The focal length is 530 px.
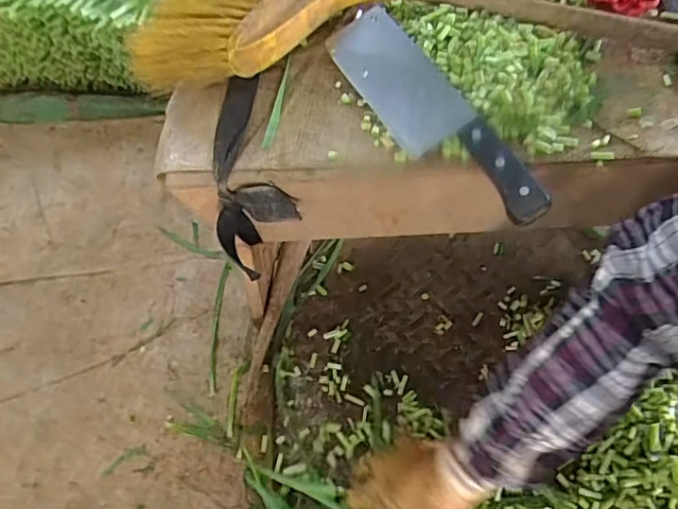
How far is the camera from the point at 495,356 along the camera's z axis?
1.928ft

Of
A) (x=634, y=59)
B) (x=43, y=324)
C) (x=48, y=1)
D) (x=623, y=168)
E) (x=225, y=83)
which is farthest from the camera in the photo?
(x=48, y=1)

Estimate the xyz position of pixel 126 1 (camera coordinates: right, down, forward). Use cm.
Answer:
(-28.1, -34.2, 79.9)

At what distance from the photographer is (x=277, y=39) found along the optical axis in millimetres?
482

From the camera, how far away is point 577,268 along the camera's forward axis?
2.056 ft

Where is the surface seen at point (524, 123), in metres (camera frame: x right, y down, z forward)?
(0.152, -0.107, 0.424)

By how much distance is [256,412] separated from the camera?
589 millimetres

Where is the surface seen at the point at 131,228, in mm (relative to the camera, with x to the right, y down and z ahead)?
(-271, -33, 773)

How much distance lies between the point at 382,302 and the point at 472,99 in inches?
11.78

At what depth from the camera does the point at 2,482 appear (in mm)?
611

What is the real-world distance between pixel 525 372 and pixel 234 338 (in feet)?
1.238

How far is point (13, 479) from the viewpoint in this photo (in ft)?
2.009

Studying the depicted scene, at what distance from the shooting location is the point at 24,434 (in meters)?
0.639

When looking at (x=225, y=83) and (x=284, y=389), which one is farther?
(x=284, y=389)

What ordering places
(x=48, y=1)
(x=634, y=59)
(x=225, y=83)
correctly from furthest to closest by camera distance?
1. (x=48, y=1)
2. (x=225, y=83)
3. (x=634, y=59)

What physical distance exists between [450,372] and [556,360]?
226mm

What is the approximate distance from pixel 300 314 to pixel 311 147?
10.47 inches

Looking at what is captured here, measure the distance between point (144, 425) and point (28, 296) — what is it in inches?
9.61

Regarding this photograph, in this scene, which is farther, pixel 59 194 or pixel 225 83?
pixel 59 194

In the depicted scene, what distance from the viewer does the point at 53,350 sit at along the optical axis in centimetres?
68.9

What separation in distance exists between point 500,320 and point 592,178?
241 mm

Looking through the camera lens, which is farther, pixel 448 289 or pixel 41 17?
pixel 41 17

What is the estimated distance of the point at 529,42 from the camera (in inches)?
17.75
